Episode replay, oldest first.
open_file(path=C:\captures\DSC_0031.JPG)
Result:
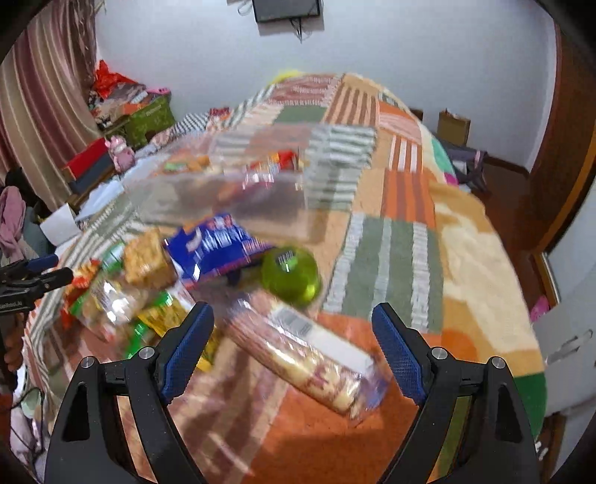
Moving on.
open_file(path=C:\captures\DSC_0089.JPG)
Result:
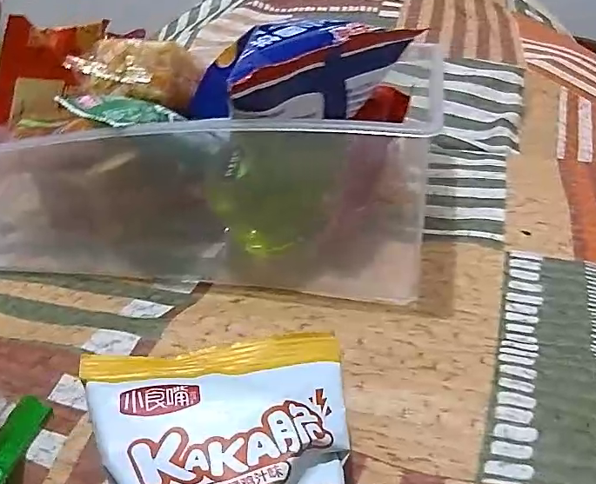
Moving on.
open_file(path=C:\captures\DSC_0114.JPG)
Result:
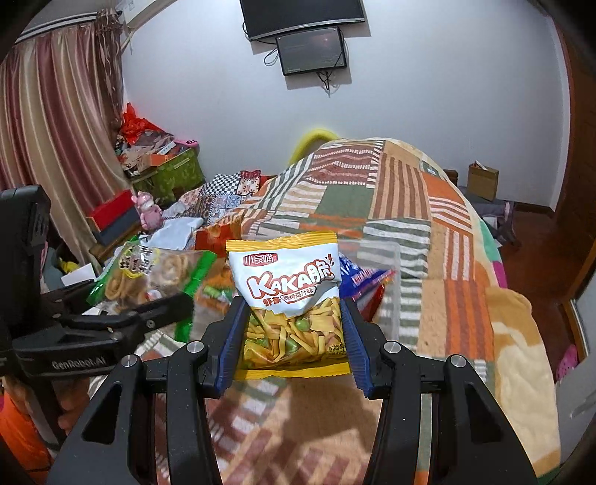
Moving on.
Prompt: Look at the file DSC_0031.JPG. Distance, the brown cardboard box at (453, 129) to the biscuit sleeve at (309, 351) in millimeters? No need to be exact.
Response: About 1495 millimetres, straight-line.

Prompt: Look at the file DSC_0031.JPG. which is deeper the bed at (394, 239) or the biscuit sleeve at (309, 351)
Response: The bed, I'd say.

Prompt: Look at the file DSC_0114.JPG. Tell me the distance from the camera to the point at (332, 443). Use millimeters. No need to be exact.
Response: Its depth is about 143 millimetres.

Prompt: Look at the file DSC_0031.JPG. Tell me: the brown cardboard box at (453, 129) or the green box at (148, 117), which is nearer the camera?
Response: Pretty sure it's the brown cardboard box.

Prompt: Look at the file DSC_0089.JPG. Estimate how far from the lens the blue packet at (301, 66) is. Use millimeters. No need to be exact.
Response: Its depth is about 198 millimetres.

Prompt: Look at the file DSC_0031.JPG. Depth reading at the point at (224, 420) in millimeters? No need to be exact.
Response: It's 116 millimetres away.

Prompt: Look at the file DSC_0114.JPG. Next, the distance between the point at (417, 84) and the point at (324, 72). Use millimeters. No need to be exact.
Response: Best guess: 583 millimetres.

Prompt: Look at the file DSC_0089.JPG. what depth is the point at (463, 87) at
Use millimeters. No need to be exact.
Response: It's about 405 millimetres away.

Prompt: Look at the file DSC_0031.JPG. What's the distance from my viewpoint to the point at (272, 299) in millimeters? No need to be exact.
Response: It's 158 millimetres away.

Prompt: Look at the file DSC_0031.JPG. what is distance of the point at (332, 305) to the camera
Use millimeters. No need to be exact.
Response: 175 millimetres.

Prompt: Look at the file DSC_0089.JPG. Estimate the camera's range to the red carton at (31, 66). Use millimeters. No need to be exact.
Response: The camera is 269 millimetres from the red carton at (31, 66).

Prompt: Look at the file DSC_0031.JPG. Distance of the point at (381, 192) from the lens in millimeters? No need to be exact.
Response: I'd estimate 270 millimetres.

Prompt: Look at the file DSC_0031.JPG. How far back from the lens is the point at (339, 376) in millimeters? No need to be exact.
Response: It's 117 millimetres away.

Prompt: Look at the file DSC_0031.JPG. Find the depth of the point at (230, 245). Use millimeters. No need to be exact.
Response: The point at (230, 245) sits about 175 millimetres away.

